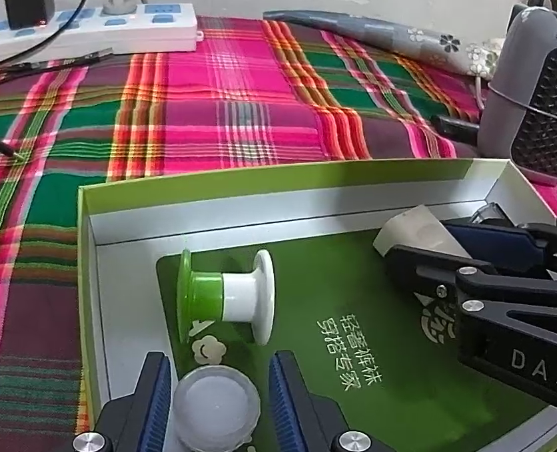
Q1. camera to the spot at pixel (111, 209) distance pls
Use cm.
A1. About 15.5 cm.

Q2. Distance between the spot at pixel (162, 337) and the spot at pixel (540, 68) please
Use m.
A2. Close to 0.275 m.

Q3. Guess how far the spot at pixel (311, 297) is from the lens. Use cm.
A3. About 17.0 cm.

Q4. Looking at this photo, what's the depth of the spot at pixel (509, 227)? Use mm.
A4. 175 mm from the camera.

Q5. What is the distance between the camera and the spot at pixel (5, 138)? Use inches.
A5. Around 8.3 in.

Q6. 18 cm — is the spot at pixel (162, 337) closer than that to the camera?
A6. yes

